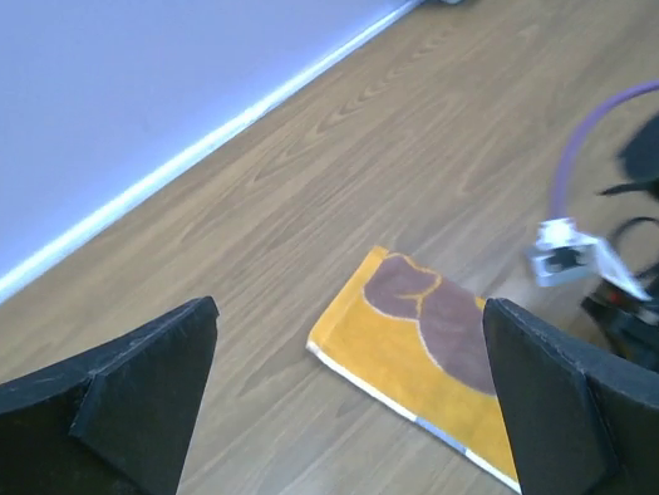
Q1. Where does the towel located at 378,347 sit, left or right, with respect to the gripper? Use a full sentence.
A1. Relative to the end effector, the towel located at 378,347 falls on the right.

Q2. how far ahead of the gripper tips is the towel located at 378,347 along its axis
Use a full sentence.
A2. In the gripper's forward direction, the gap from the tips to the towel located at 378,347 measures 0.130 meters.

